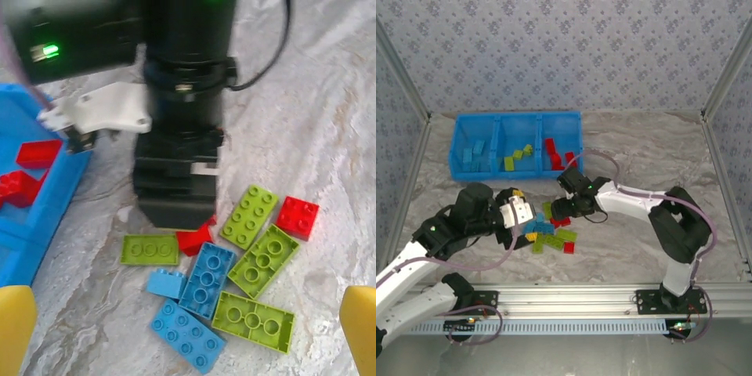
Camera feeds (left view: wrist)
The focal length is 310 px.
| the surface at <80, 121> camera distance | 22.3cm |
| point-to-point distance the surface at <249, 163>–the red brick at <197, 238> | 10.8cm |
| distance from camera to the surface at <328, 170> | 31.4cm |
| the surface at <249, 163> or the red brick at <197, 238> farther away | The surface at <249, 163> |
| the surface at <255, 203> distance from viewpoint | 31.1cm |
| the surface at <284, 158> or the surface at <219, 16> farther away | The surface at <284, 158> |
| distance camera to the surface at <172, 59> | 17.6cm |
| true distance the surface at <328, 170> to the surface at <255, 203> | 8.3cm |
